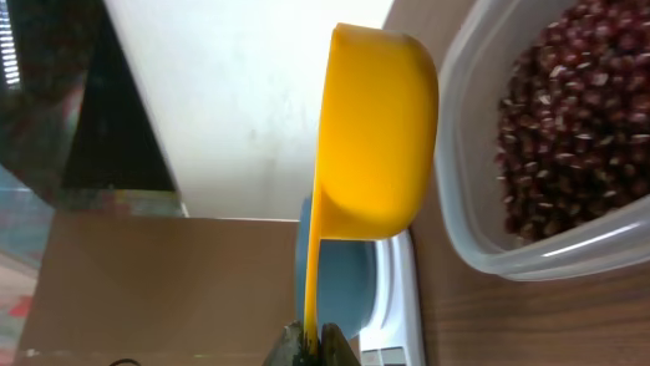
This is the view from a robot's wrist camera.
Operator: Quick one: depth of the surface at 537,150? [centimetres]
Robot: Around 17.7 cm.
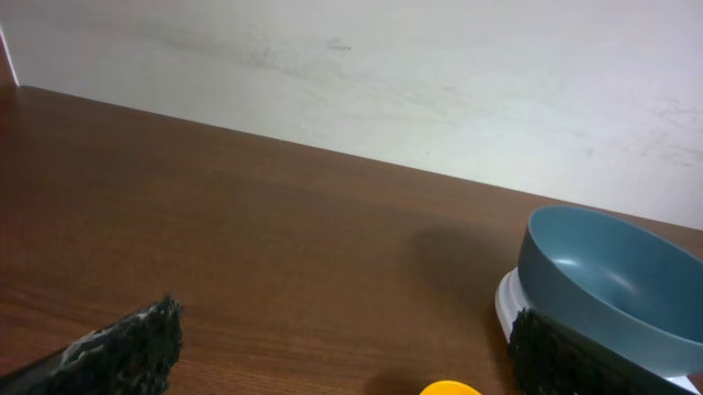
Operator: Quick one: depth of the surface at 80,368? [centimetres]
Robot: Around 6.2 cm.
